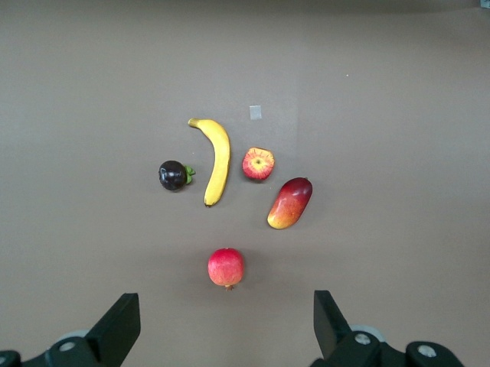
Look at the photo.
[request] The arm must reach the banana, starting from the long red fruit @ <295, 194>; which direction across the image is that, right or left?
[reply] left
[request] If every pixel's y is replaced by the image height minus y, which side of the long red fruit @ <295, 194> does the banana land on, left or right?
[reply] left
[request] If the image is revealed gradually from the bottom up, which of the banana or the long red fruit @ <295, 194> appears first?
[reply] the long red fruit
